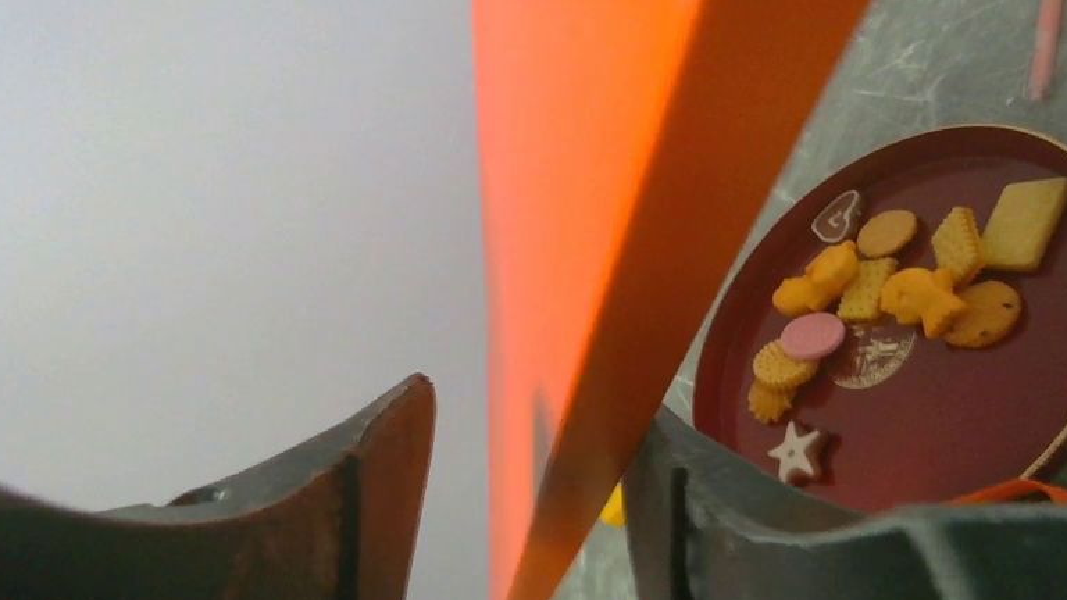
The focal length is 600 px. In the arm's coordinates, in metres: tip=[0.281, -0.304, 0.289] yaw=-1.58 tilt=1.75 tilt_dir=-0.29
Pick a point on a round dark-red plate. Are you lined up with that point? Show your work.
Round dark-red plate: at (1017, 392)
Spot straight below the gripper: below the image
Offset right in the image ≈ 0.052 m
Offset up in the image ≈ 0.122 m
Image right, in the arm's axes = (cos(yaw), sin(yaw)) = (cos(-1.58), sin(-1.58)) = (-0.009, -1.000)
Image up, in the arm's axes = (-sin(yaw), cos(yaw)) = (1.000, -0.009)
Move = offset right × image right + offset up × image up = 0.052 × (-0.009, -1.000) + 0.122 × (1.000, -0.009) = (0.122, -0.053) m
Target = tip + move = (0.281, -0.304) + (0.122, -0.053) = (0.403, -0.357) m
Distance to move = √(0.122² + (-0.053)²) = 0.133 m
Lined up (within 0.02 m)? 0.133 ≥ 0.02, so no
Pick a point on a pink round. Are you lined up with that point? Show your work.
Pink round: at (812, 336)
Spot straight below the gripper: below the image
Offset right in the image ≈ -0.014 m
Offset up in the image ≈ 0.240 m
Image right, in the arm's axes = (cos(yaw), sin(yaw)) = (cos(-1.58), sin(-1.58)) = (-0.009, -1.000)
Image up, in the arm's axes = (-sin(yaw), cos(yaw)) = (1.000, -0.009)
Move = offset right × image right + offset up × image up = -0.014 × (-0.009, -1.000) + 0.240 × (1.000, -0.009) = (0.240, 0.012) m
Target = tip + move = (0.281, -0.304) + (0.240, 0.012) = (0.521, -0.292) m
Distance to move = √(0.240² + 0.012²) = 0.240 m
Lined up (within 0.02 m)? 0.240 ≥ 0.02, so no
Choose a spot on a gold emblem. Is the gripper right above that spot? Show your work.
Gold emblem: at (871, 353)
Spot straight below the gripper: below the image
Offset right in the image ≈ 0.007 m
Offset up in the image ≈ 0.207 m
Image right, in the arm's axes = (cos(yaw), sin(yaw)) = (cos(-1.58), sin(-1.58)) = (-0.009, -1.000)
Image up, in the arm's axes = (-sin(yaw), cos(yaw)) = (1.000, -0.009)
Move = offset right × image right + offset up × image up = 0.007 × (-0.009, -1.000) + 0.207 × (1.000, -0.009) = (0.207, -0.009) m
Target = tip + move = (0.281, -0.304) + (0.207, -0.009) = (0.488, -0.313) m
Distance to move = √(0.207² + (-0.009)²) = 0.207 m
Lined up (within 0.02 m)? 0.207 ≥ 0.02, so no
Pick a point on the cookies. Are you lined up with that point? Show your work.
Cookies: at (920, 295)
Spot straight below the gripper: below the image
Offset right in the image ≈ 0.055 m
Offset up in the image ≈ 0.196 m
Image right, in the arm's axes = (cos(yaw), sin(yaw)) = (cos(-1.58), sin(-1.58)) = (-0.009, -1.000)
Image up, in the arm's axes = (-sin(yaw), cos(yaw)) = (1.000, -0.009)
Move = offset right × image right + offset up × image up = 0.055 × (-0.009, -1.000) + 0.196 × (1.000, -0.009) = (0.196, -0.057) m
Target = tip + move = (0.281, -0.304) + (0.196, -0.057) = (0.477, -0.361) m
Distance to move = √(0.196² + (-0.057)²) = 0.204 m
Lined up (within 0.02 m)? 0.204 ≥ 0.02, so no
